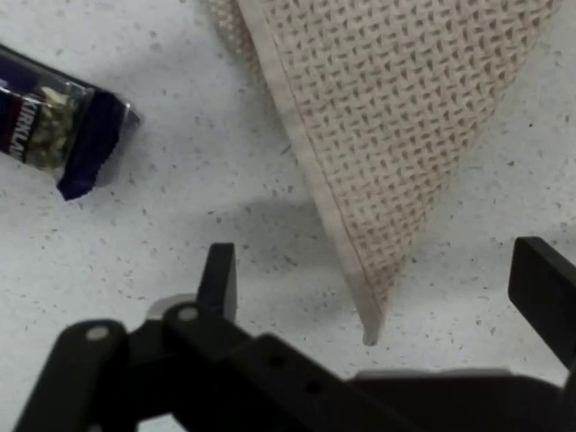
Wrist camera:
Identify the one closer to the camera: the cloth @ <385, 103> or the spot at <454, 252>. The cloth @ <385, 103>.
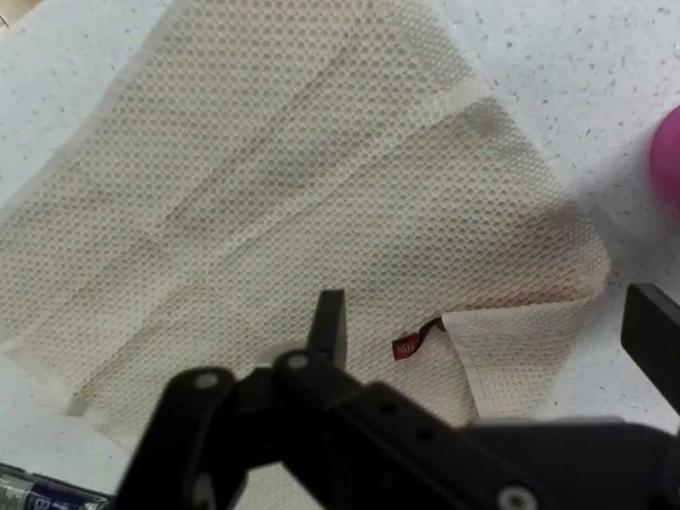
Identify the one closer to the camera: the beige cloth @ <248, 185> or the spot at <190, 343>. The beige cloth @ <248, 185>.
